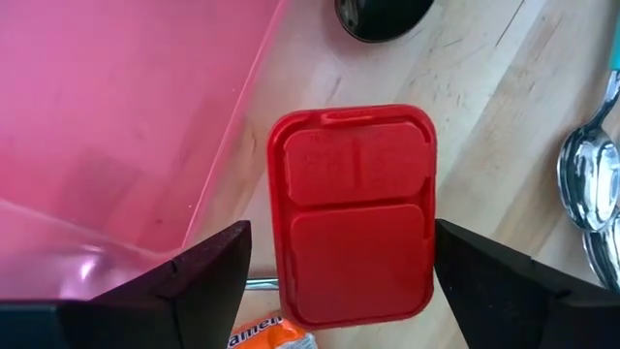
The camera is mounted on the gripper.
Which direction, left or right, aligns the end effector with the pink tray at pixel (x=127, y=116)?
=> Left.
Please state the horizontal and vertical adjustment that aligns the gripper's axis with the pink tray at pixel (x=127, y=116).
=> 10 centimeters left / 3 centimeters up.
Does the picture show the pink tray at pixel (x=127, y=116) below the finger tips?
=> No.
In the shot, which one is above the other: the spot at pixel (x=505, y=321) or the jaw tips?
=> The jaw tips.
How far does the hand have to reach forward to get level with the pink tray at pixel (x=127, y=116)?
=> Approximately 6 centimeters.
